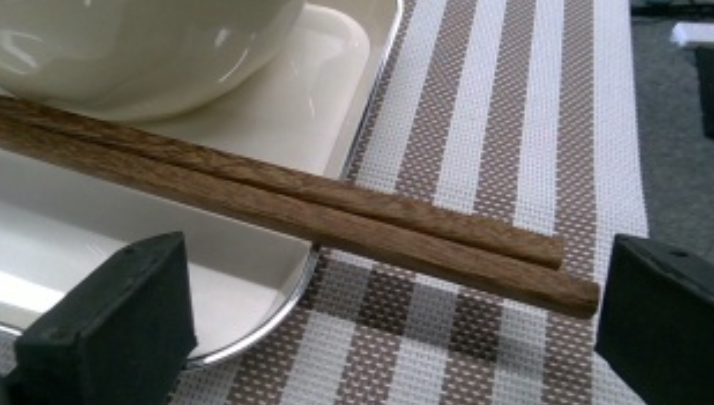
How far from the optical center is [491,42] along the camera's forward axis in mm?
185

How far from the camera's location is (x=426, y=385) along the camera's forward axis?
11.0 centimetres

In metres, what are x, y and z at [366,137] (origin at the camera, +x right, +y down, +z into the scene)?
(0.003, -0.019, 0.153)

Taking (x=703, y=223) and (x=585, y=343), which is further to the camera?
(x=703, y=223)

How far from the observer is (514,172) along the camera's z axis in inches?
5.87

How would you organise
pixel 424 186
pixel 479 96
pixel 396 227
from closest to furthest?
1. pixel 396 227
2. pixel 424 186
3. pixel 479 96

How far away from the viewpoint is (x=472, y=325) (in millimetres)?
120

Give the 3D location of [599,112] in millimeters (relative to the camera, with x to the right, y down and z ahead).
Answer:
(80, -29, 167)

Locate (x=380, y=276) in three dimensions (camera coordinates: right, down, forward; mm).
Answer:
(6, 19, 126)

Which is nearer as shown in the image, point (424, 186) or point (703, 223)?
point (424, 186)

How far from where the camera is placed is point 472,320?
121mm

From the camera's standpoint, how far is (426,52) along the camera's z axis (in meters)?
0.18

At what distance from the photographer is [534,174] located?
0.488 feet

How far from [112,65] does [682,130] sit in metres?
1.32

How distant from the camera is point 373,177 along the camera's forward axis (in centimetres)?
14.4

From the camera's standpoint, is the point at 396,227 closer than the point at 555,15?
Yes

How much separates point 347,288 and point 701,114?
1.36 m

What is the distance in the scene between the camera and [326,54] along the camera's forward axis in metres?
0.17

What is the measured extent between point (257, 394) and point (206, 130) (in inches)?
3.07

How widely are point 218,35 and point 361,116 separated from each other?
41 millimetres

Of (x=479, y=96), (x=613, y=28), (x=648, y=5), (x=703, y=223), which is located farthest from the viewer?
(x=648, y=5)

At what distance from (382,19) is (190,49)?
80mm
